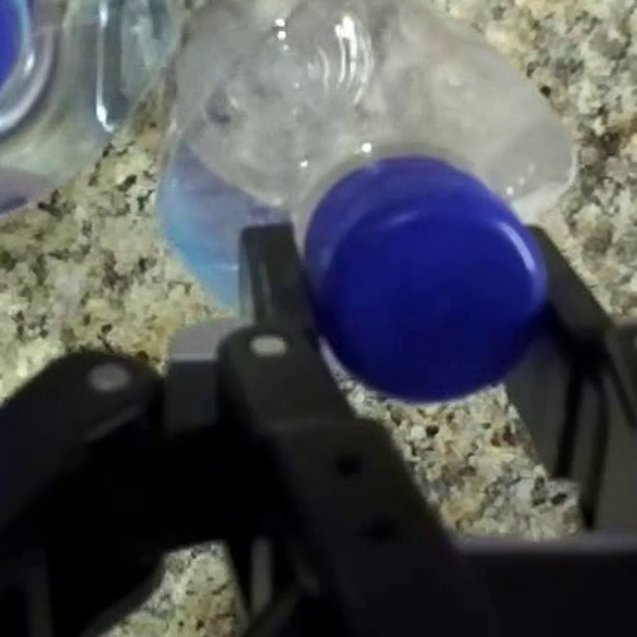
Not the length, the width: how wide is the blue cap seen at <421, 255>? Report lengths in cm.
about 2.9 cm
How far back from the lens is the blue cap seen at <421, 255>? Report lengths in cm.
about 13.9 cm
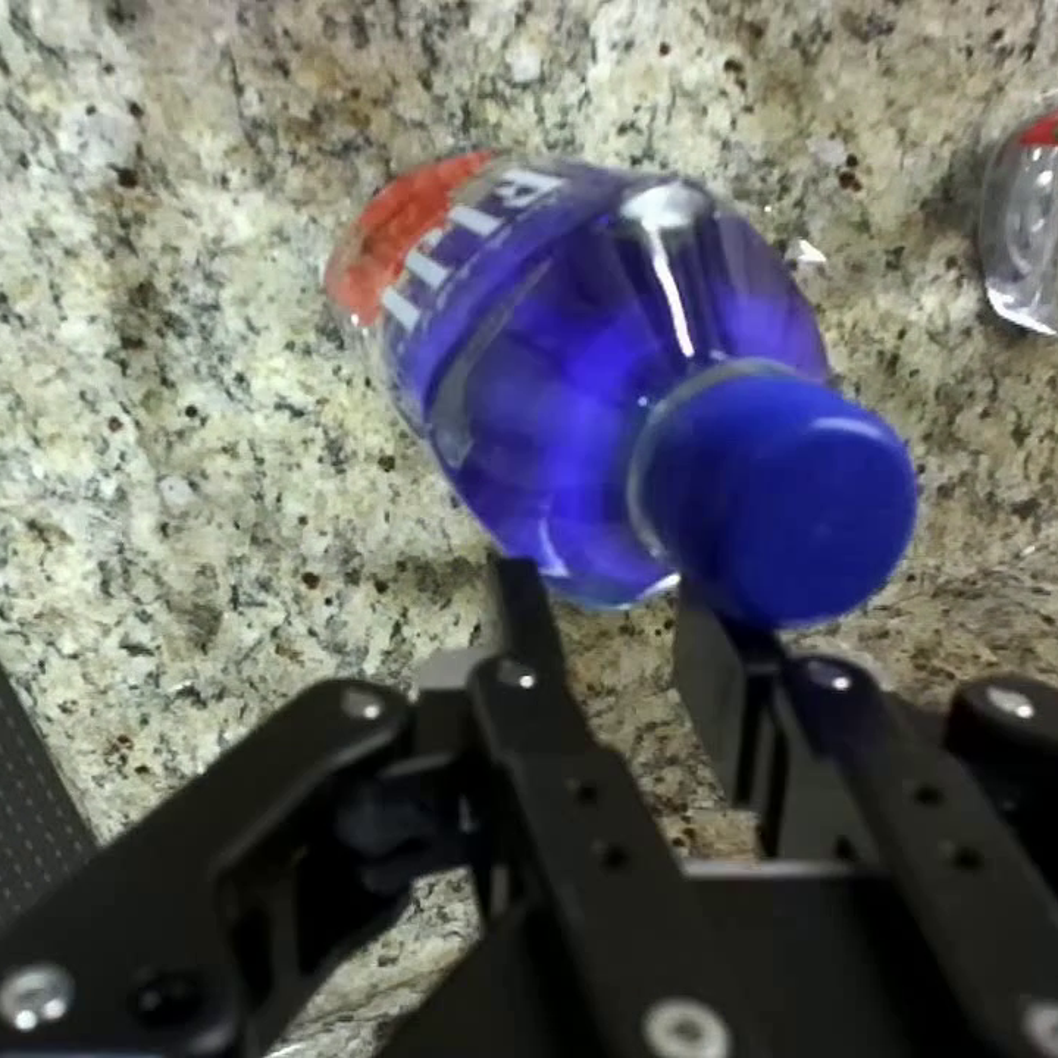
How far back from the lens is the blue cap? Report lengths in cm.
about 12.4 cm
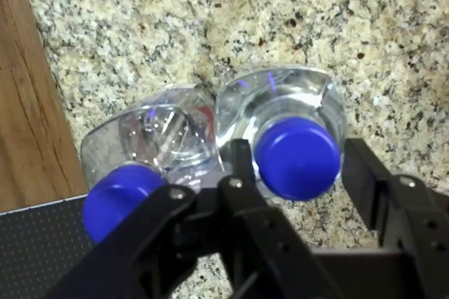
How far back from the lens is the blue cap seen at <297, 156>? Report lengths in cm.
about 14.0 cm
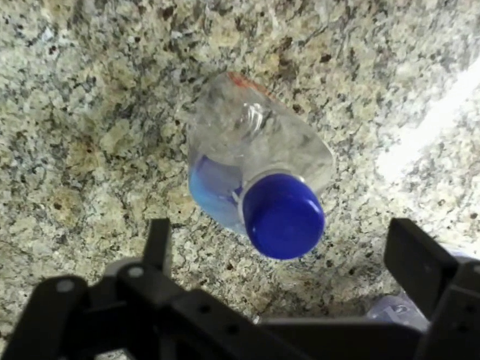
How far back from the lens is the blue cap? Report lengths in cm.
about 14.5 cm
